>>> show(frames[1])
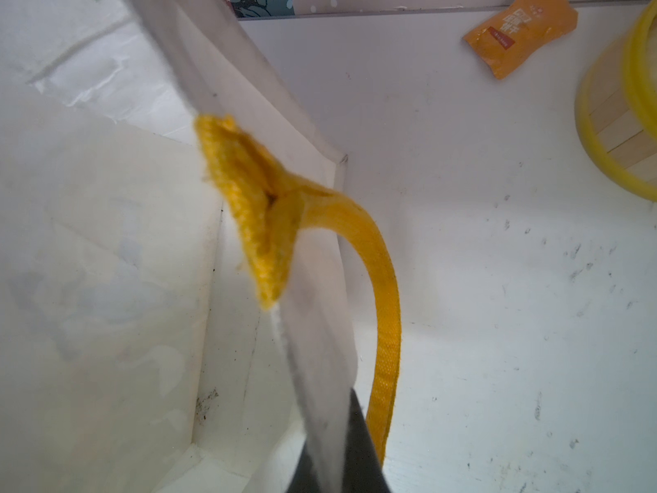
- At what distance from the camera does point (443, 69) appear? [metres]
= 0.30
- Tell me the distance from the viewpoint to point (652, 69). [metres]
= 0.20
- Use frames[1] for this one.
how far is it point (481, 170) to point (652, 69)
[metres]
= 0.13
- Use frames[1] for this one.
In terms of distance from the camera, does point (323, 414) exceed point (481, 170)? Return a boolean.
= False
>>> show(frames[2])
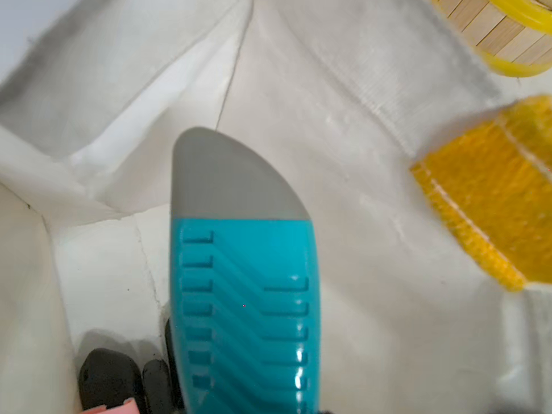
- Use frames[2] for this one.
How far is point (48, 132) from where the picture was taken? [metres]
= 0.07
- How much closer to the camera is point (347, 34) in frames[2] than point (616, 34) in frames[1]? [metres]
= 0.18
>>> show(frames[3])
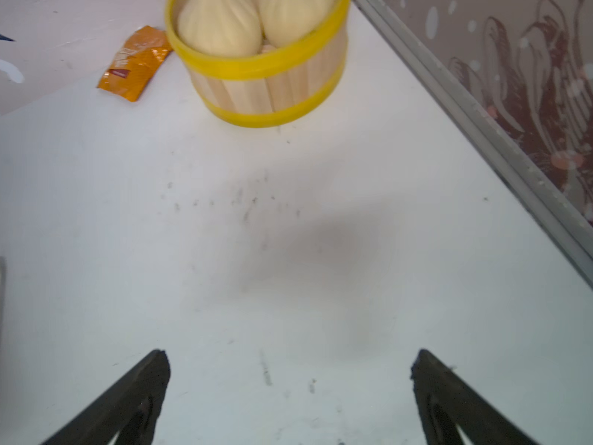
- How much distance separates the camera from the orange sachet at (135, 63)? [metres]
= 0.28
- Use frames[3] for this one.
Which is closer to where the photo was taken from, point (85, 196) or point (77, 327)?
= point (77, 327)
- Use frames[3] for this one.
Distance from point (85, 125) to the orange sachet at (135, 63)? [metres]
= 0.09
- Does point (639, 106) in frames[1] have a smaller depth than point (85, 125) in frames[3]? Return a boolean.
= True
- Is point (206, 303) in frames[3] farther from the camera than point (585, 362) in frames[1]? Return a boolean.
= False
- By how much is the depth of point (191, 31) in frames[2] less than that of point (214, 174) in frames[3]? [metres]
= 0.15
